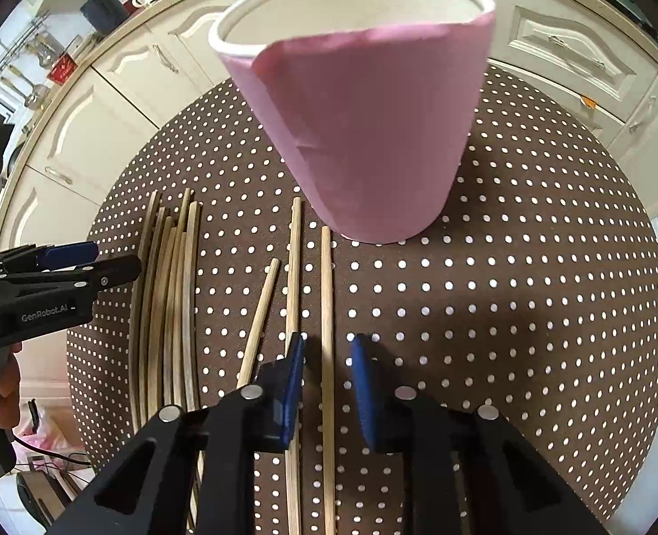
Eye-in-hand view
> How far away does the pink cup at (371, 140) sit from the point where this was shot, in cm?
6.2cm
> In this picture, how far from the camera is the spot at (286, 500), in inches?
4.2in
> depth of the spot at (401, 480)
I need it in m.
0.101m
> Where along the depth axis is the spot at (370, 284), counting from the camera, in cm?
12.9cm
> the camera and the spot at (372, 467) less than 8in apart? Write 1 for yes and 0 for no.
1
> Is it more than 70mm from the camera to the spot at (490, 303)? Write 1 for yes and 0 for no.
1
